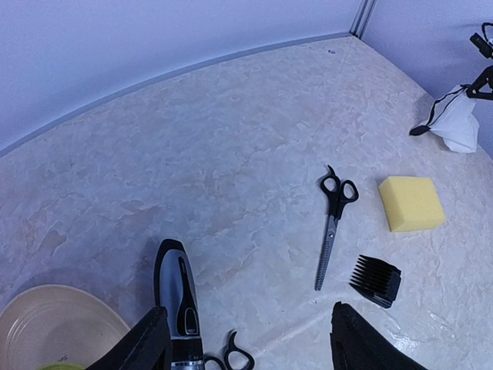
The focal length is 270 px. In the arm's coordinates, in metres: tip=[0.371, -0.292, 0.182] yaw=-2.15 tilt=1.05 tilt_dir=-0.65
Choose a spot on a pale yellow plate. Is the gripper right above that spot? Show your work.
Pale yellow plate: pixel (51, 324)
Going straight down, the gripper lands at: (230, 337)
Gap right in the image ~ -0.189 m
Gap up in the image ~ -0.010 m, ignoring height (the point only appears above the landing spot because of the viewpoint)
Image right, in the arm's axes = (cos(yaw), sin(yaw)) = (cos(-2.15), sin(-2.15)) = (-0.547, -0.837)
Image up, in the arm's axes = (-sin(yaw), cos(yaw)) = (0.837, -0.547)
Move = gap right * image right + gap up * image up = -0.189 * (-0.547, -0.837) + (-0.010) * (0.837, -0.547) = (0.095, 0.164) m
Goal = tip + move = (0.371, -0.292) + (0.095, 0.164) = (0.466, -0.128) m
Distance to move = sqrt(0.095**2 + 0.164**2) = 0.190 m
Lined up (within 0.02 m)? 0.190 >= 0.02, so no
